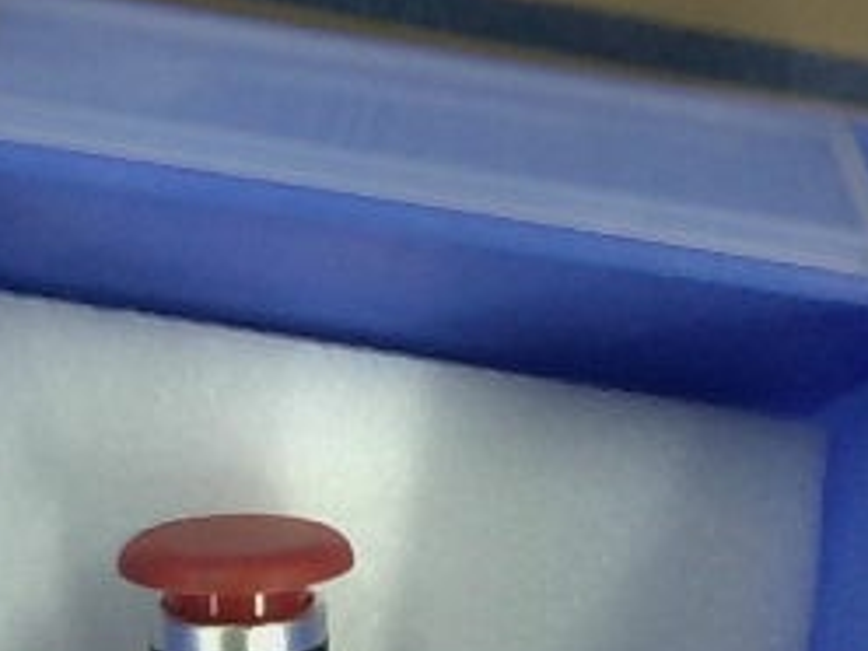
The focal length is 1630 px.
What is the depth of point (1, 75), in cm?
24.8
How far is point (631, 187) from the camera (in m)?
0.254
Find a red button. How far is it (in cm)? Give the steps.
Location: (236, 568)
Opposite edges: (120, 568), (348, 568)
Span in pixels = 348 - 120 = 228 px
Real span ≈ 3.7 cm
Distance = focal length * real span / span in pixels = 1630 * 3.7 / 228 = 26.5 cm
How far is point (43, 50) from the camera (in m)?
0.253
